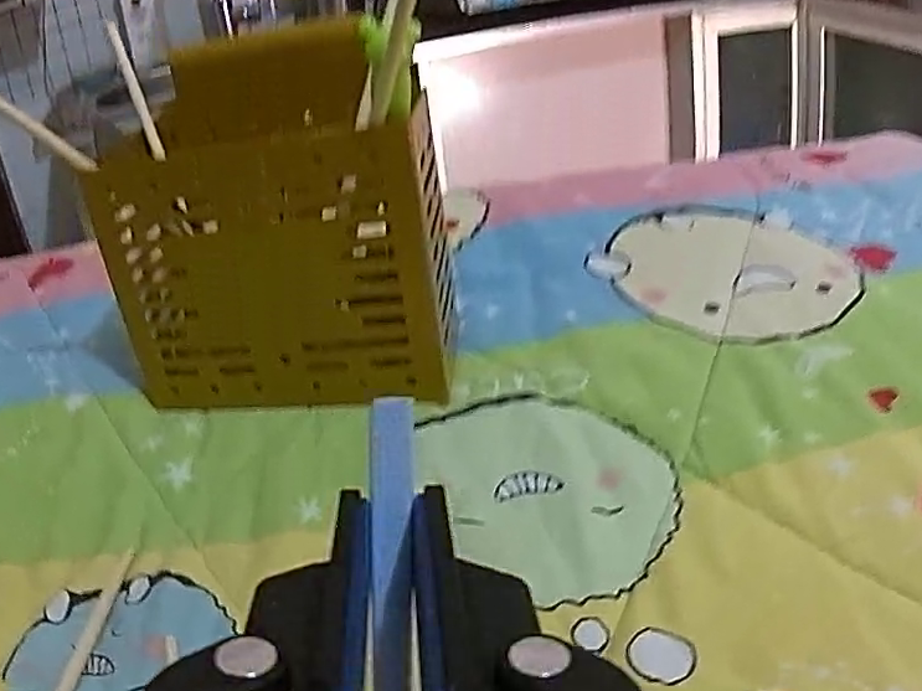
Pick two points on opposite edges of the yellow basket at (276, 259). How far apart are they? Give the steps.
Actual size: about 18.3 cm
Edges: (239, 38), (293, 405)
Apparent size = sqrt((293 - 239)^2 + (405 - 38)^2) = 371 px
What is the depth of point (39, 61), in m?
1.479
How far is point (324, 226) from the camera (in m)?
0.317
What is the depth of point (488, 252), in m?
0.453
